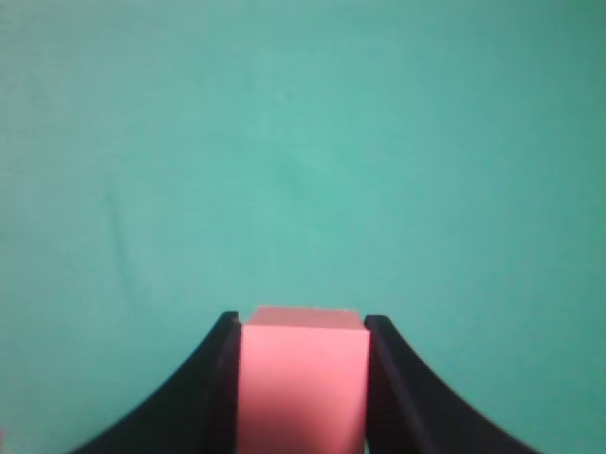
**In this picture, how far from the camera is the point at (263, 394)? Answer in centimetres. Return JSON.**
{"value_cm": 10.5}

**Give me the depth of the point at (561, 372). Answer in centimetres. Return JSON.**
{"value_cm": 27.5}

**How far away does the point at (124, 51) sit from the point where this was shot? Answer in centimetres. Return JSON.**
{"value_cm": 32.4}

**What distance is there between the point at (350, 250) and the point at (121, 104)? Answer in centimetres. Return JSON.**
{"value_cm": 18.5}

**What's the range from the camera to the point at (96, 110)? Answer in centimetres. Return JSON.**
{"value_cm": 32.3}

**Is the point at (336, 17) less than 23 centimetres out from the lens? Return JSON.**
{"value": false}

